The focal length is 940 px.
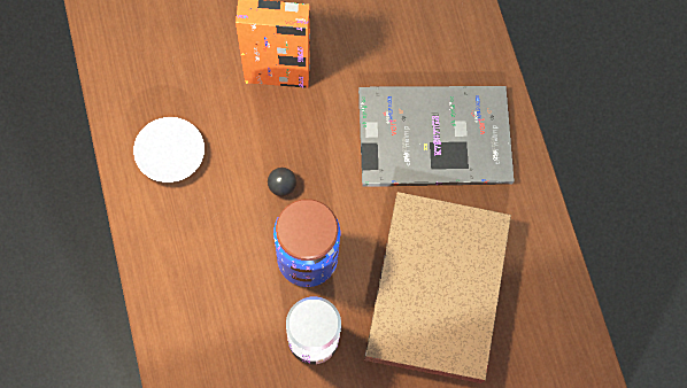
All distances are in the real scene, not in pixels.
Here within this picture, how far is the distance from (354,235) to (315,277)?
0.106 m

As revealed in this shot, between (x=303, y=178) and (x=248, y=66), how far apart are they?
0.557 feet

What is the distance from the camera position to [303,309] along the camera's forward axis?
1122 mm

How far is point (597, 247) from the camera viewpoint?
2065 millimetres

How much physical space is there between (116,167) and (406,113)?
40.5 cm

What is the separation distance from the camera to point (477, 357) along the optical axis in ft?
3.928

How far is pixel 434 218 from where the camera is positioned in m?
1.254

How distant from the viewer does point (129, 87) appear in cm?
133.5

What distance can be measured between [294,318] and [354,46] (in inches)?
17.54

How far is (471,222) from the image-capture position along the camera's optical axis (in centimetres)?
125.4

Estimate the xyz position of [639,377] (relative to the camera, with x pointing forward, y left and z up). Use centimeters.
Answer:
(197.7, -63.4, -39.3)

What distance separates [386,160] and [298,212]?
216mm

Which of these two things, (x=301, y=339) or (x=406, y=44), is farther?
(x=406, y=44)

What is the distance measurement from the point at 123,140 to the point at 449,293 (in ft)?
1.618

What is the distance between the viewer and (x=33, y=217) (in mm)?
2044

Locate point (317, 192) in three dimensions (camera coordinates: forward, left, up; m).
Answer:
(1.297, 0.035, 0.002)

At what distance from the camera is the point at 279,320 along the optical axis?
1.240 meters

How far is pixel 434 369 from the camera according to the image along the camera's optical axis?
119.1 cm

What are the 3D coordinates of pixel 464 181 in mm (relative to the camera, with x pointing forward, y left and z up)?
(1296, -168, 17)
